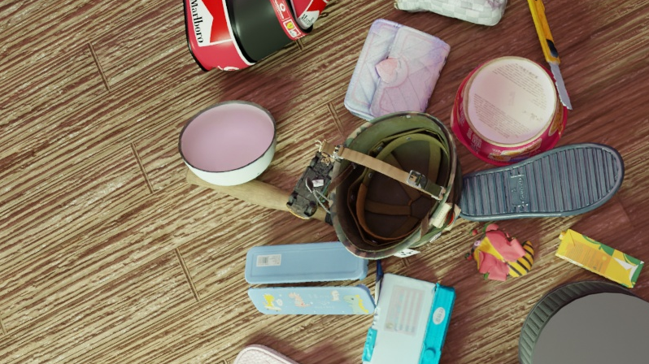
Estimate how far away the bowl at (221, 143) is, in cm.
118.4
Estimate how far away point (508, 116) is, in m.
1.097
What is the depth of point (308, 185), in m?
1.128
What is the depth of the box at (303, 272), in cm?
113.4
